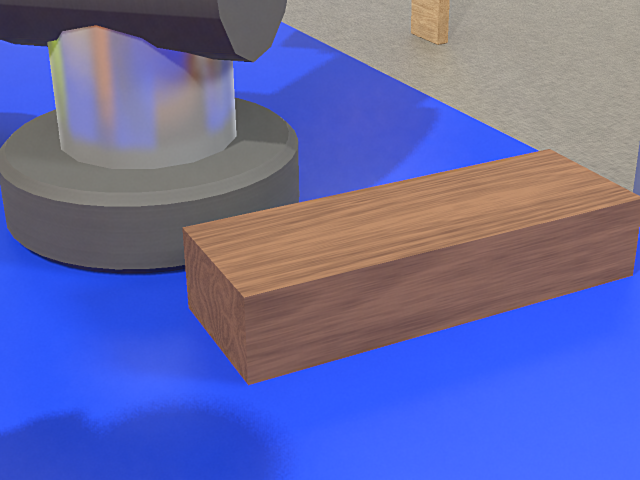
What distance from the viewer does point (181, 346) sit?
0.366m

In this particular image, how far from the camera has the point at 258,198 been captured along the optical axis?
16.55 inches

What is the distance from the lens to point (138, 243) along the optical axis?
0.404 meters

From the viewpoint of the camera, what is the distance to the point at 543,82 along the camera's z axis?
3.075 meters

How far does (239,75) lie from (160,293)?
0.272 meters

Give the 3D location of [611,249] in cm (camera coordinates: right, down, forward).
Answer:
(11.1, 0.4, 39.7)

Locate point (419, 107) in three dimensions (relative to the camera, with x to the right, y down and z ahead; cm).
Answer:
(5.6, -7.4, 58.7)

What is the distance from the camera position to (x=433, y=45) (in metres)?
3.431

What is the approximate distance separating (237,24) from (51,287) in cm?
12.4

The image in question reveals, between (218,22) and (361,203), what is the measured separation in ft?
0.277

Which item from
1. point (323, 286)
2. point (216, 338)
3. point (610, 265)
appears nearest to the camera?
point (323, 286)

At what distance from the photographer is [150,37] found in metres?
0.394

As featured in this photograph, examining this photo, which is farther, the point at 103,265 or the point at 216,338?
the point at 103,265

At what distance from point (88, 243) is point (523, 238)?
16.6 centimetres

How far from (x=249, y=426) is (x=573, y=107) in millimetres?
2686

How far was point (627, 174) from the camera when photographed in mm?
2455

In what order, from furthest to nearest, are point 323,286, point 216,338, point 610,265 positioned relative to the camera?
point 610,265
point 216,338
point 323,286

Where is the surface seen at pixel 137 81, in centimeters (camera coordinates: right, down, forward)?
(-7.0, -6.1, 40.3)

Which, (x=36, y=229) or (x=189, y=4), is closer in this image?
(x=189, y=4)

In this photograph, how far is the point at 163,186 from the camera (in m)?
0.404

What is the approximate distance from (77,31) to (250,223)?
0.102m

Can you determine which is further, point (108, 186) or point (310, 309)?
point (108, 186)

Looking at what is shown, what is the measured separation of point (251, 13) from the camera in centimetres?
40.3
